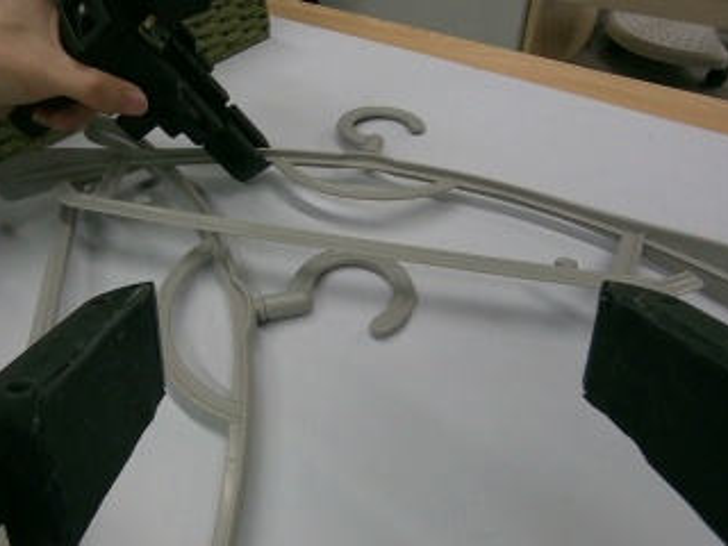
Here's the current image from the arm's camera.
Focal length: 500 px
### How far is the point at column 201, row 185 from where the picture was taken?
Close to 33.2 cm.

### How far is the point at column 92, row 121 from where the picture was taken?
Close to 34.9 cm.

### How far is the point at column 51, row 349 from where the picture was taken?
Close to 6.7 cm.

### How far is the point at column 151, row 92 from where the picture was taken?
Close to 27.1 cm.

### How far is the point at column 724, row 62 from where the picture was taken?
Close to 150.3 cm.

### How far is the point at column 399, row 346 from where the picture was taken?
Close to 23.8 cm.

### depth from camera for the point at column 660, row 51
153.8 cm, roughly.

